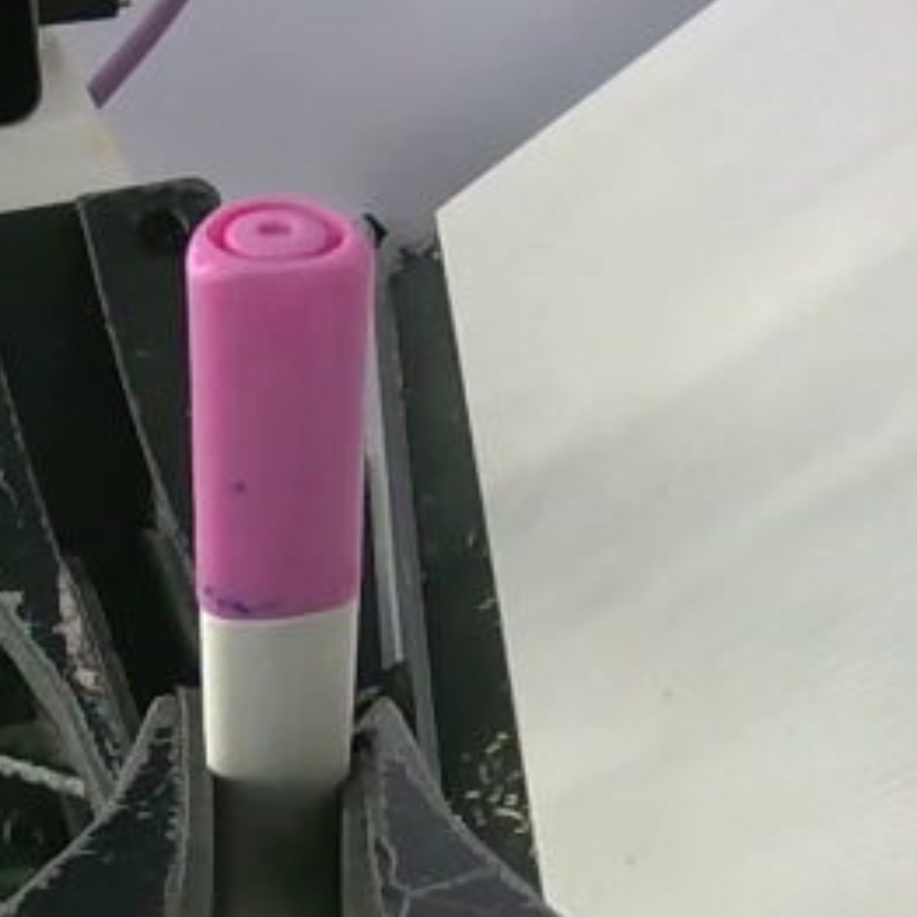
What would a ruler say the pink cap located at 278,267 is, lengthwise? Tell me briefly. Best guess, 3.1 cm.
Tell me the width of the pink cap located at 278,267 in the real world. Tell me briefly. Something like 1.2 cm.
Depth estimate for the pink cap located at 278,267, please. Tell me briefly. I'd estimate 8.7 cm.
